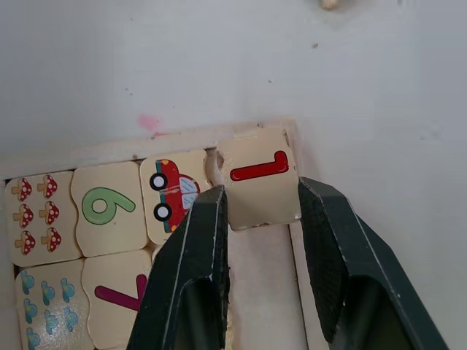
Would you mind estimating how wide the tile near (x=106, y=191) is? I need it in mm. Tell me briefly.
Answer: The span of the tile near (x=106, y=191) from edge to edge is 26 millimetres.
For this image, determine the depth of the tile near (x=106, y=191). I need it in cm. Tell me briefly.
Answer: The tile near (x=106, y=191) sits 11.4 centimetres from the camera.
